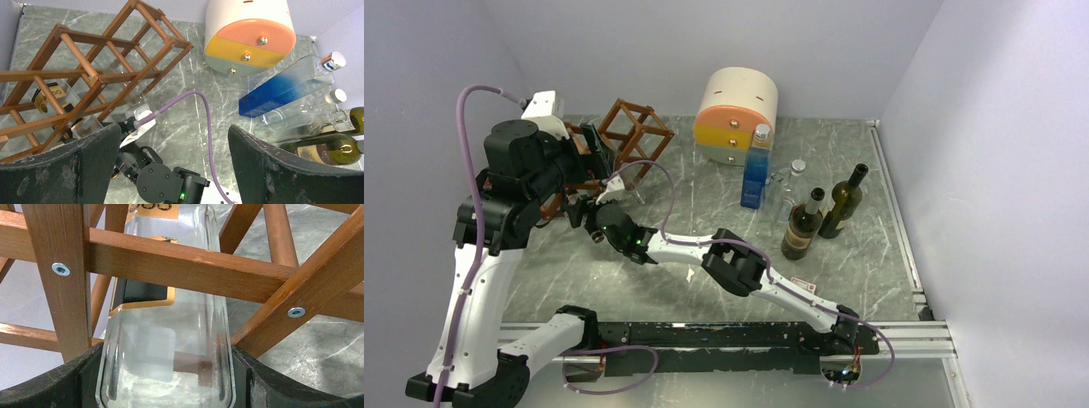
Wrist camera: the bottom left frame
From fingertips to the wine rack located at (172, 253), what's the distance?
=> 6.2 cm
